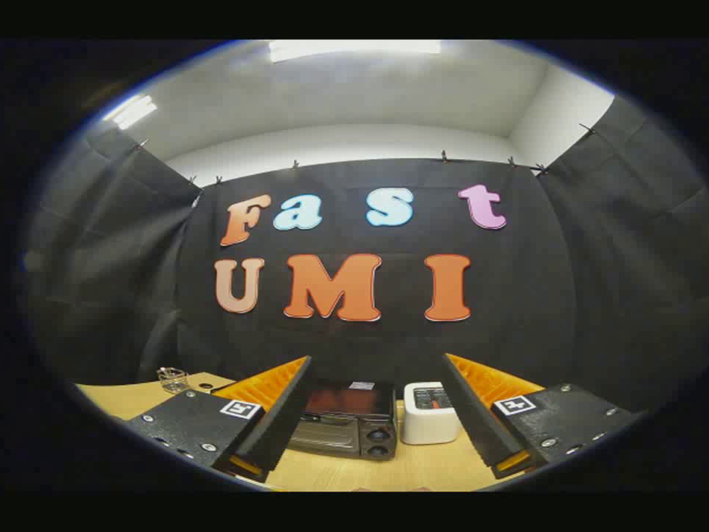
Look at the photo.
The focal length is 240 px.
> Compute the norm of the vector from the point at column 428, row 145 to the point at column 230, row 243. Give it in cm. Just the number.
196.0
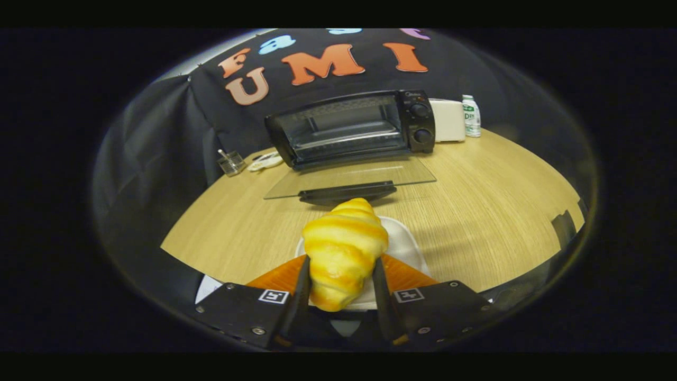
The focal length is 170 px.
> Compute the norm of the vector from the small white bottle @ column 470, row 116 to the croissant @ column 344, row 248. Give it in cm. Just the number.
53.5
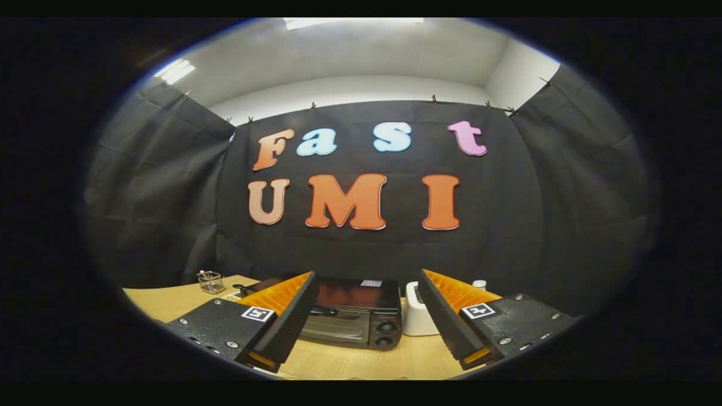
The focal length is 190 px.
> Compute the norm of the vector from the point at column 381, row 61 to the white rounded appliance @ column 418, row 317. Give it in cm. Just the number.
260.2
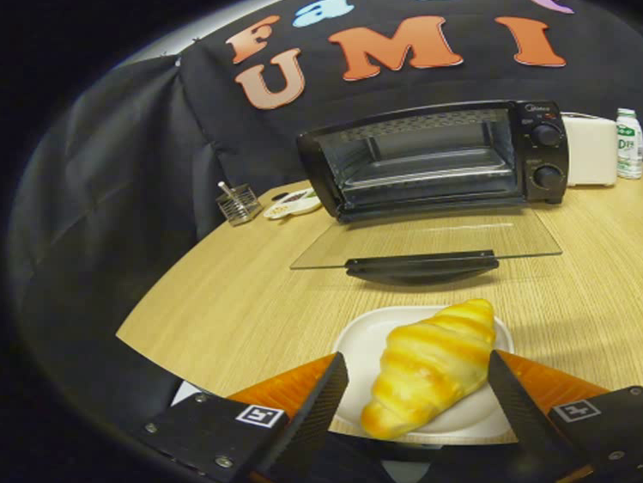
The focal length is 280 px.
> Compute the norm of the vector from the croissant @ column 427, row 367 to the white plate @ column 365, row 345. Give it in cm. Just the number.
10.6
